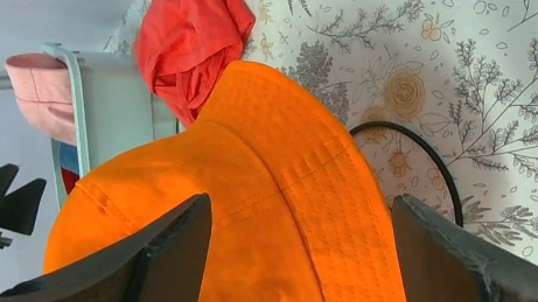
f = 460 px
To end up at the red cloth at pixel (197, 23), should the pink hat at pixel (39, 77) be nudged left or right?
Right.
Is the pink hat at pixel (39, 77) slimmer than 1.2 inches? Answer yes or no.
No.
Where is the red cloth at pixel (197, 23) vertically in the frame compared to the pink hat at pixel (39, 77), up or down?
Up.
